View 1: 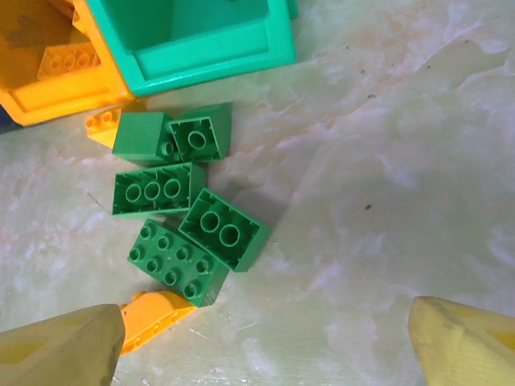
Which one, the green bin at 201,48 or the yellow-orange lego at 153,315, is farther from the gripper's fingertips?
green bin
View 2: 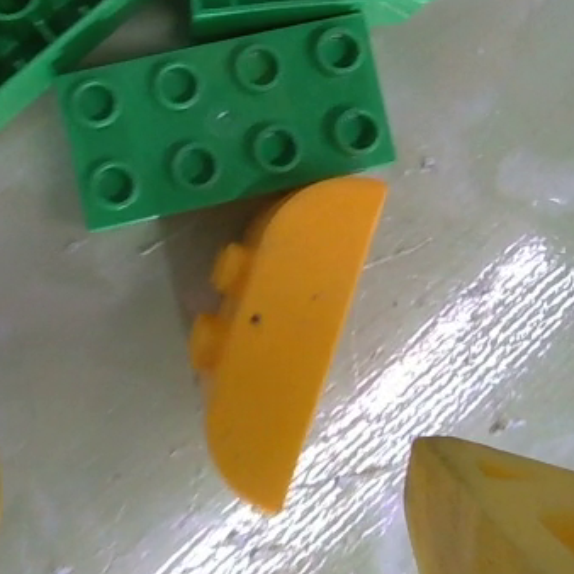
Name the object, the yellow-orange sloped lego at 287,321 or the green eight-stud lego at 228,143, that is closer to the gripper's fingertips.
yellow-orange sloped lego
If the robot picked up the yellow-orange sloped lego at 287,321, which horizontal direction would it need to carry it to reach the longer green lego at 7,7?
left
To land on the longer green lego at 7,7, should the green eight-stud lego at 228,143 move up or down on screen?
up
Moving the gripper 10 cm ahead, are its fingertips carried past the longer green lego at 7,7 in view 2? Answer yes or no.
yes
